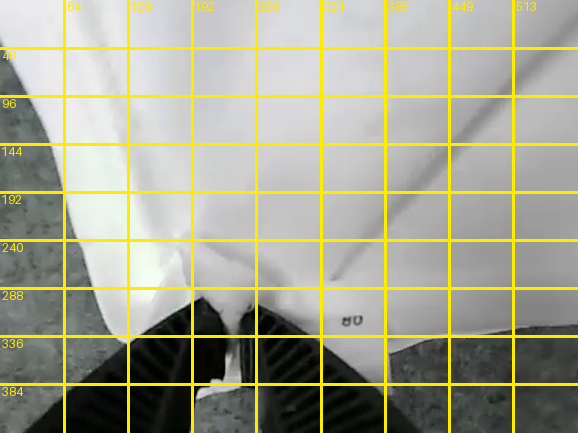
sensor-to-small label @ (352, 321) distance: 13.4 cm
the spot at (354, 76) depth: 12.4 cm
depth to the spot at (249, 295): 12.8 cm
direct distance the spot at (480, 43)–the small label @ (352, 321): 6.7 cm
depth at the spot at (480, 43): 12.3 cm
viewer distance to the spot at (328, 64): 12.3 cm
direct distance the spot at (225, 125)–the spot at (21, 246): 5.8 cm
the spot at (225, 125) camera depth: 12.5 cm
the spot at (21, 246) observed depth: 13.2 cm
